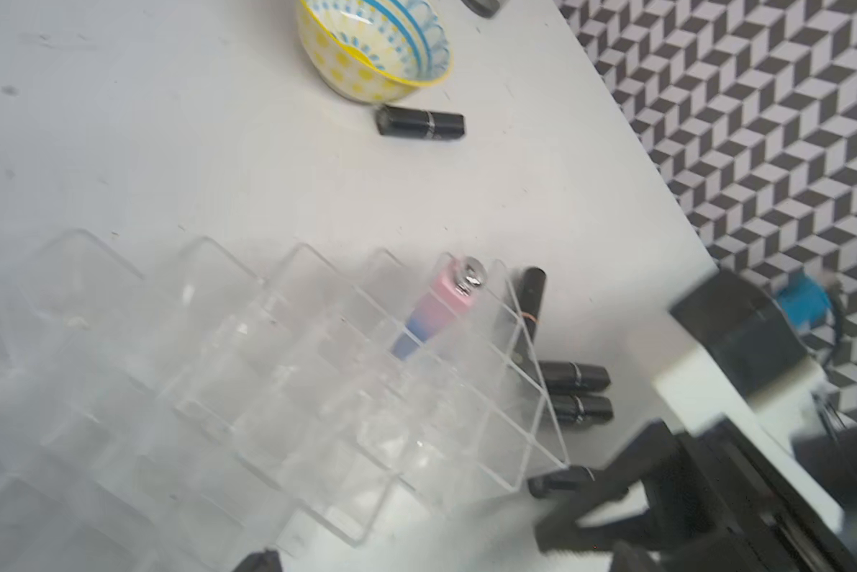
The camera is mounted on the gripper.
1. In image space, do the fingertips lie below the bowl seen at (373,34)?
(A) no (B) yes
B
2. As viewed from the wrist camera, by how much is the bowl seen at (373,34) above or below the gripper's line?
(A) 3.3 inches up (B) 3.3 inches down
A
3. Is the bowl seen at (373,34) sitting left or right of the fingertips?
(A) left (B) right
A
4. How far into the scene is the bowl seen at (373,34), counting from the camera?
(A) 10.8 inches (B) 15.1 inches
B
